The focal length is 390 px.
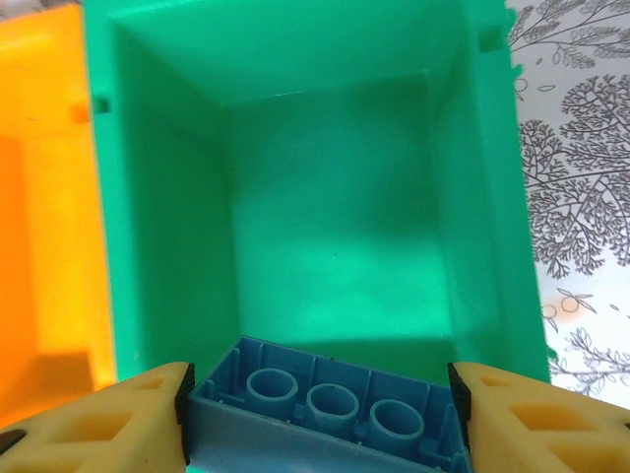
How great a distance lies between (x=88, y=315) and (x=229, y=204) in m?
0.100

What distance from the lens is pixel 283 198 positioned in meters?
0.183

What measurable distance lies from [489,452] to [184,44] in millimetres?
149

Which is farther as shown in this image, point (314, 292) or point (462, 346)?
point (314, 292)

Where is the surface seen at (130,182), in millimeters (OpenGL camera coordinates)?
(-59, 17, -119)

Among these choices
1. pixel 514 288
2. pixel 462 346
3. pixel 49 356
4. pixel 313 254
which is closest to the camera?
pixel 514 288

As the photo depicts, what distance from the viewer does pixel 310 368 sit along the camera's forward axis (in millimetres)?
96

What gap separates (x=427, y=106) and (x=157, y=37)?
4.41 inches

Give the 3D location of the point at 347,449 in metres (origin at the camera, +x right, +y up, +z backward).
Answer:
(0.006, -0.042, -0.075)

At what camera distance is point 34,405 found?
19.3 centimetres

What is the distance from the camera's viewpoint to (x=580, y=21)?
6.34 inches

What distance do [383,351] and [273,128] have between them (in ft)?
0.381

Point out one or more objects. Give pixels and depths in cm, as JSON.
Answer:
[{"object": "green bin", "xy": [335, 228], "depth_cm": 17.9}]

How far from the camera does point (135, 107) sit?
0.406 feet

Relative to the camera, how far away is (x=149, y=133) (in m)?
0.130

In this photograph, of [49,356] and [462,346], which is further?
[49,356]

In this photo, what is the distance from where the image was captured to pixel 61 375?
20.5cm

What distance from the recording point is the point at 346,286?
0.178 metres
